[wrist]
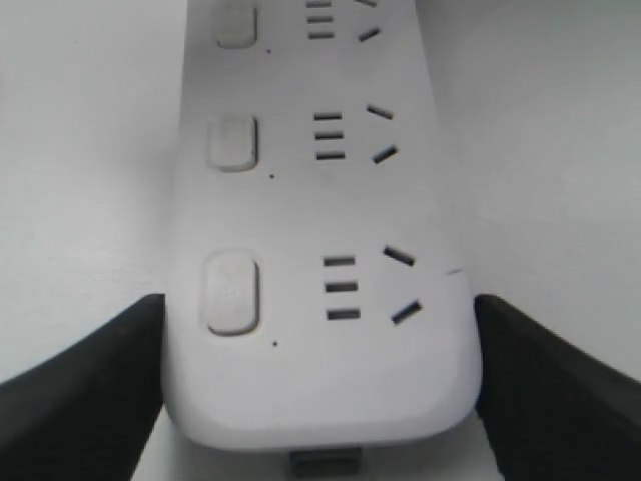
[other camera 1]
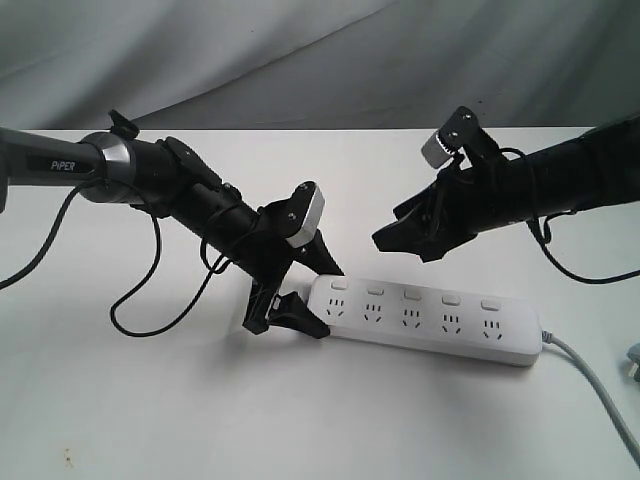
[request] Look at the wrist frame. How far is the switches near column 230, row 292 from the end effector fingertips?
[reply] about 29 millimeters
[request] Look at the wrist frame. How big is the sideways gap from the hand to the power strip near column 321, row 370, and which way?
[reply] left 1 millimeter
